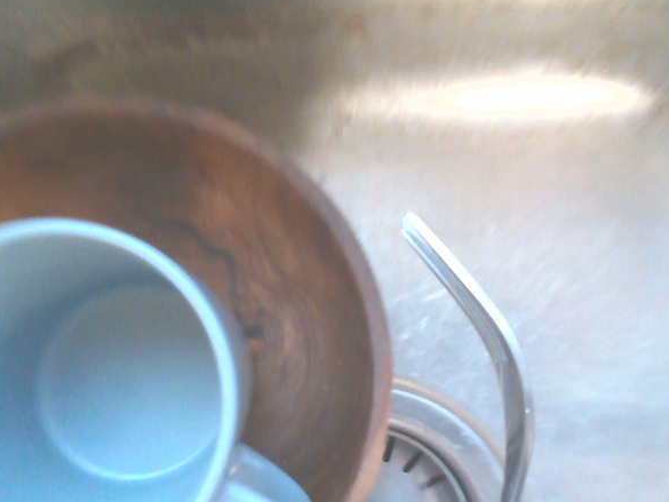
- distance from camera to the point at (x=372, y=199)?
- The point at (x=372, y=199) is at a depth of 0.295 meters.
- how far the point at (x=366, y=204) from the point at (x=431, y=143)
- The distance from the point at (x=366, y=204) to the point at (x=431, y=143) is 0.039 meters.
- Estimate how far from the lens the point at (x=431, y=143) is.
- The z-distance from the camera to the point at (x=431, y=143) is 0.297 meters.
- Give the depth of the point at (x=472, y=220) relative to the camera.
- The camera is separated from the point at (x=472, y=220) by 0.289 meters.
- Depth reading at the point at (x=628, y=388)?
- The z-distance from the camera to the point at (x=628, y=388) is 0.273 meters.
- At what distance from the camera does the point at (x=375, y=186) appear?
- The point at (x=375, y=186) has a depth from the camera of 0.296 meters.
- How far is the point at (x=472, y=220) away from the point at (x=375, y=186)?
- From the point at (x=472, y=220) to the point at (x=375, y=186) it is 0.043 meters.
